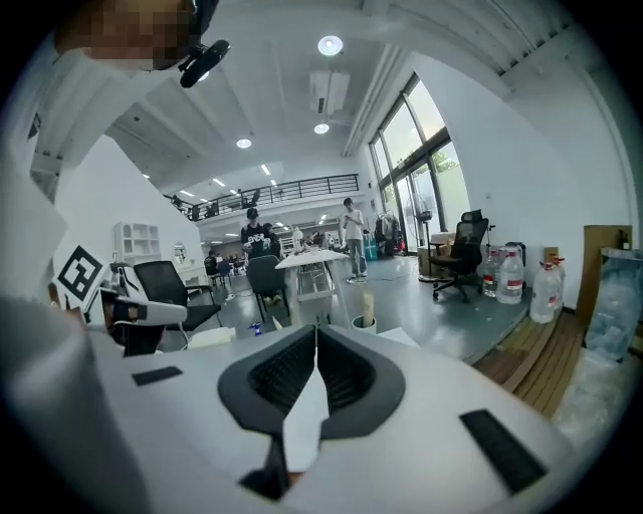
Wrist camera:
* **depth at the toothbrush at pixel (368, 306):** 48cm
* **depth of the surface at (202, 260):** 411cm
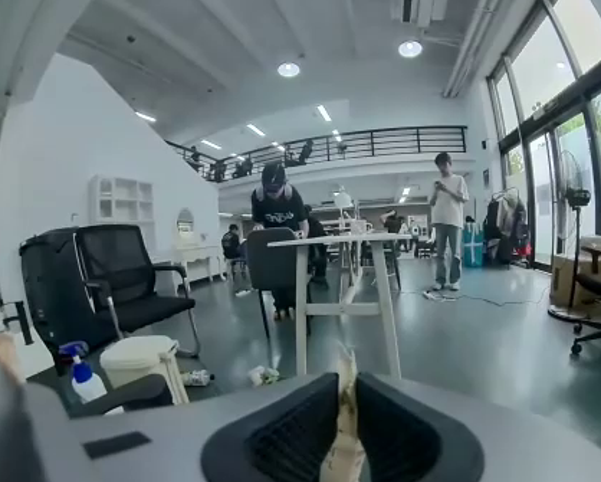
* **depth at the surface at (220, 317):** 222cm
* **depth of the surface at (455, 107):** 445cm
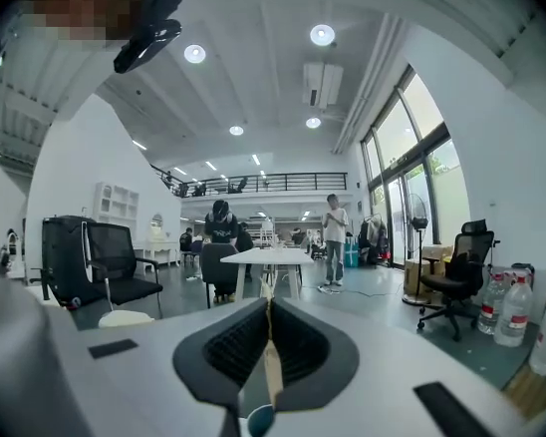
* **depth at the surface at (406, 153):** 259cm
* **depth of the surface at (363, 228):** 400cm
